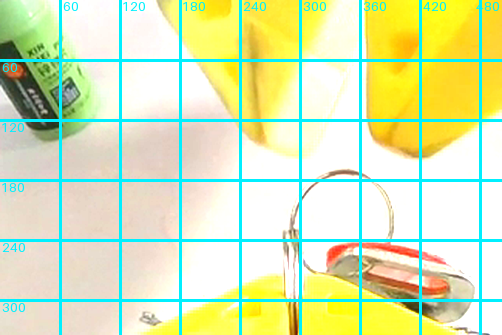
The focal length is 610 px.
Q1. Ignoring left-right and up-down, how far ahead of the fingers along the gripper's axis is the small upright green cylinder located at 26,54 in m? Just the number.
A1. 0.266

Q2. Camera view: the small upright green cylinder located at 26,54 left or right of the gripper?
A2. left

